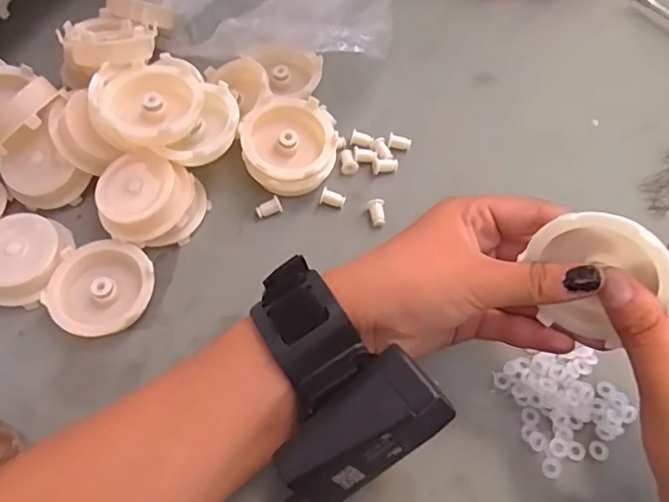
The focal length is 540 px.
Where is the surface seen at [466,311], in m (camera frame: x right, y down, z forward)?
(0.057, 0.026, 0.236)

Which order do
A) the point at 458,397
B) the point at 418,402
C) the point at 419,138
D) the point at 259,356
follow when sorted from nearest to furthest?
the point at 418,402 < the point at 259,356 < the point at 458,397 < the point at 419,138

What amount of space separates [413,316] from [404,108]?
0.21 meters

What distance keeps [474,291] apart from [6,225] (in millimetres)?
273

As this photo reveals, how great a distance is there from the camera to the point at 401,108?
395mm

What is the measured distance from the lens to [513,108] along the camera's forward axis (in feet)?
1.31

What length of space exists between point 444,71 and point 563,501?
0.984 feet

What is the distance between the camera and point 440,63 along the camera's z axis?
0.42 metres

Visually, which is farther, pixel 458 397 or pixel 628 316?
pixel 458 397

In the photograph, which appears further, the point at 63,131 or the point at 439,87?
the point at 439,87

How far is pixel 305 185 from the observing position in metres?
0.34

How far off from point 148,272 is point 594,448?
0.26 metres

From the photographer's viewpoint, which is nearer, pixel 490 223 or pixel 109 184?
pixel 490 223

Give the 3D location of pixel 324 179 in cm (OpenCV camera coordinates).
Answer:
(-0.7, -4.6, 34.3)

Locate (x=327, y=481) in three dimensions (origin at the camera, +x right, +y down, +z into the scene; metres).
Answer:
(-0.003, 0.092, 0.215)

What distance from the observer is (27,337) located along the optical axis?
0.30 meters

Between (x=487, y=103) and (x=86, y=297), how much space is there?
0.31 m

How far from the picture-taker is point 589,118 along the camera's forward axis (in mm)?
395

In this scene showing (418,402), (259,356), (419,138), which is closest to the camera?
(418,402)

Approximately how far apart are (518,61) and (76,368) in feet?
1.25

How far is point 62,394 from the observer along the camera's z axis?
28.9cm

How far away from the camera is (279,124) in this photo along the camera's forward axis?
0.35m

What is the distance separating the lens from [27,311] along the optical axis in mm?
308
